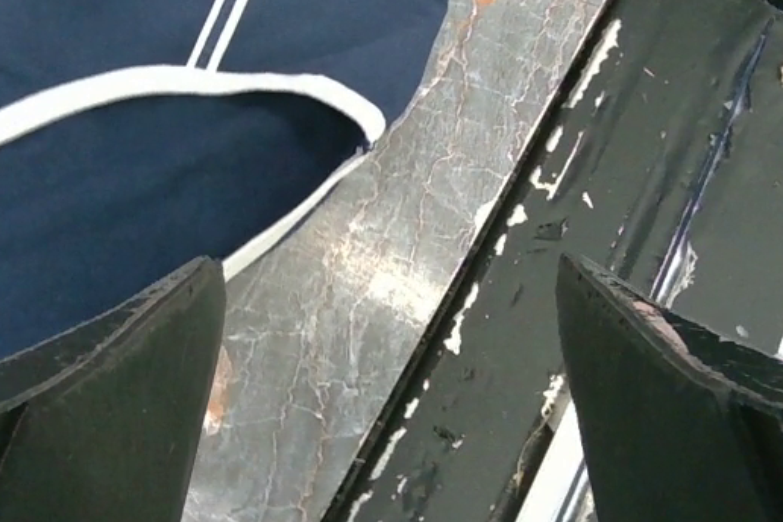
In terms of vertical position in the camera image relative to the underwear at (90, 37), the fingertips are further down.
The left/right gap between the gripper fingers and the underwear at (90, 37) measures 9 centimeters left.
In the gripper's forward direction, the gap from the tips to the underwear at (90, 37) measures 9 centimeters.
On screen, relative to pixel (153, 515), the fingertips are higher.
